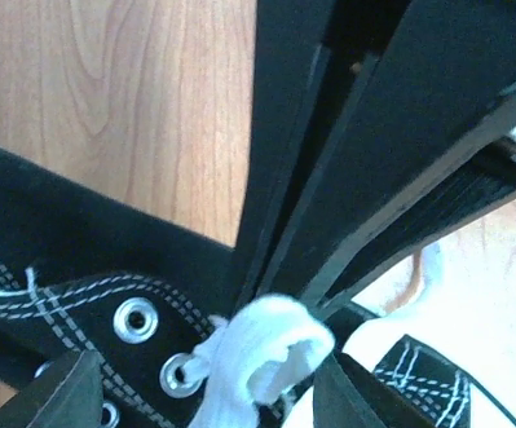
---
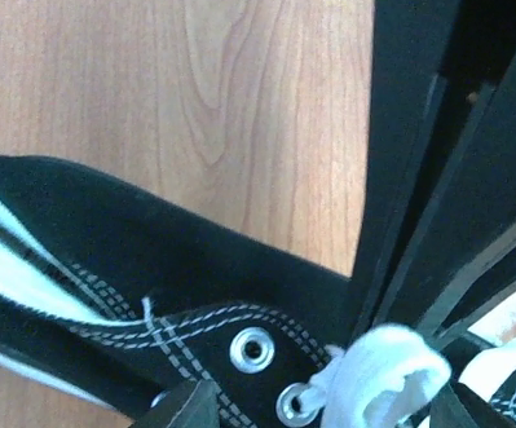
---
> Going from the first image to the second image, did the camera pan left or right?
Left
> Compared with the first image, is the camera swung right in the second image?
No
